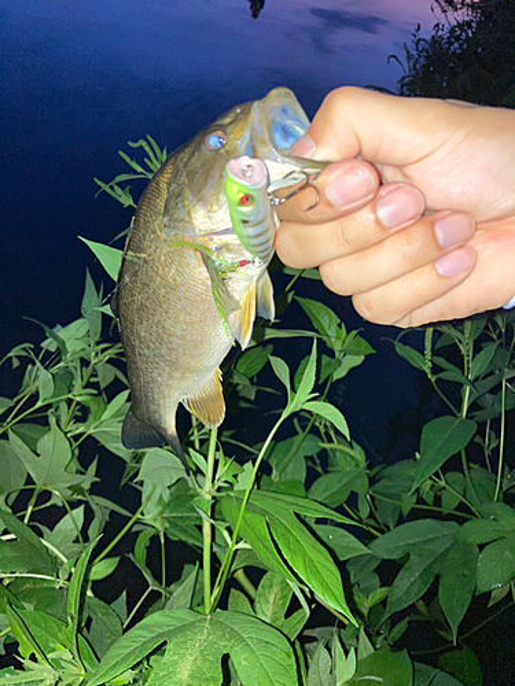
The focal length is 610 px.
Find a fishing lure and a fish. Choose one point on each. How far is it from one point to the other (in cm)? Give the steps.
Fishing lure: at (250, 206), depth: about 24.0 cm
Fish: at (202, 264), depth: about 30.0 cm
Offset across the image: about 2.8 cm
Depth offset = 30.0 - 24.0 = 6.0 cm
Total distance = sqrt(offset across the image^2 + depth offset^2) = sqrt(2.8^2 + 6.0^2) = 6.6 cm
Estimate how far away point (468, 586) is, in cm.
40.2
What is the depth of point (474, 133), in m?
0.297
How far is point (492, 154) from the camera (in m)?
0.306
